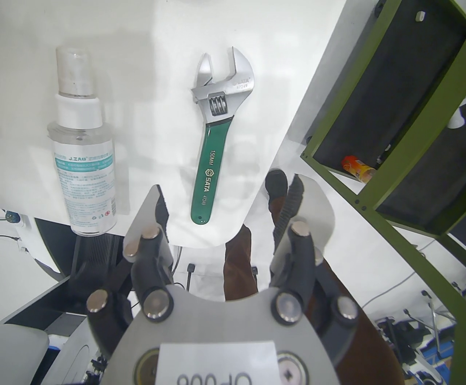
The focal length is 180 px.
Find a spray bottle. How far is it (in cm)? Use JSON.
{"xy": [83, 144], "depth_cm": 11.1}
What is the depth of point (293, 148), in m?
0.787
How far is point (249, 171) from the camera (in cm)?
16.4
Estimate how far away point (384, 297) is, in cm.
164.7
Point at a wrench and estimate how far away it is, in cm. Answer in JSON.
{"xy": [219, 100], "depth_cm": 12.5}
